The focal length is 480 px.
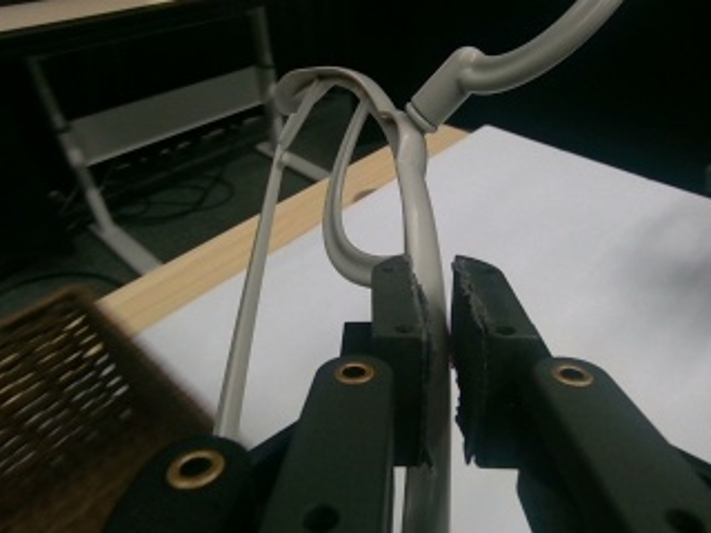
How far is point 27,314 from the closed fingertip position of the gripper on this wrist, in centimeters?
28.9

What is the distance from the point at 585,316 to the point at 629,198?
22.9 cm

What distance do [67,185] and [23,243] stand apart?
13.01 inches

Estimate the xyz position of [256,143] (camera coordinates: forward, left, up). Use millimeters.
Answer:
(2235, 444, 563)

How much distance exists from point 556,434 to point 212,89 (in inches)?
78.04

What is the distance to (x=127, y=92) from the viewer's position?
1802 millimetres

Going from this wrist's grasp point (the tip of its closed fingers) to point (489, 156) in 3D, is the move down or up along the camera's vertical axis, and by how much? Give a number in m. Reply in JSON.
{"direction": "up", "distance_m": 0.162}

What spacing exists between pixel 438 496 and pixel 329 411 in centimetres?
3.3

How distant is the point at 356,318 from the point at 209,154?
191.1 cm

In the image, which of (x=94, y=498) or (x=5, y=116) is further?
(x=5, y=116)

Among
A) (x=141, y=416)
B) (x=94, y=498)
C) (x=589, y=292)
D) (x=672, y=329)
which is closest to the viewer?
(x=94, y=498)

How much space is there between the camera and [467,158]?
66.4 centimetres

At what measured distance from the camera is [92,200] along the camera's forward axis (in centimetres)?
165.2

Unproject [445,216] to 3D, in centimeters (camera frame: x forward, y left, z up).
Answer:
(56.2, -10.7, 5.9)

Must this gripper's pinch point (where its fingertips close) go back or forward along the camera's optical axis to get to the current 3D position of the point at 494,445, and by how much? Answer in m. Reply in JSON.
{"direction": "back", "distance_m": 0.034}

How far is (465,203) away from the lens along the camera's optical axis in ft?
1.906

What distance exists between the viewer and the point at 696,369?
1.255 feet

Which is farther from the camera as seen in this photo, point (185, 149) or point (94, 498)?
point (185, 149)

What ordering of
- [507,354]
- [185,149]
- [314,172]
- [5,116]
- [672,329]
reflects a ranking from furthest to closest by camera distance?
1. [185,149]
2. [314,172]
3. [5,116]
4. [672,329]
5. [507,354]

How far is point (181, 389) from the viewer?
0.256 m

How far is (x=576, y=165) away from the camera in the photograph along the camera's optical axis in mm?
639

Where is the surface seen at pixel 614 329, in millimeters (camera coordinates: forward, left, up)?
(420, -235, -57)

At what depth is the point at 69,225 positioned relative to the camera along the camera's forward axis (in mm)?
1783

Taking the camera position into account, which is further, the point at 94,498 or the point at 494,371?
the point at 94,498

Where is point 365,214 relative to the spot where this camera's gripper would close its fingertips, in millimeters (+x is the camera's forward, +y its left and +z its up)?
(461, 5, 70)

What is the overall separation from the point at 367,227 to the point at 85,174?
1.384 metres

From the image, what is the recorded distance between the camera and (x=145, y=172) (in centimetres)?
207.7
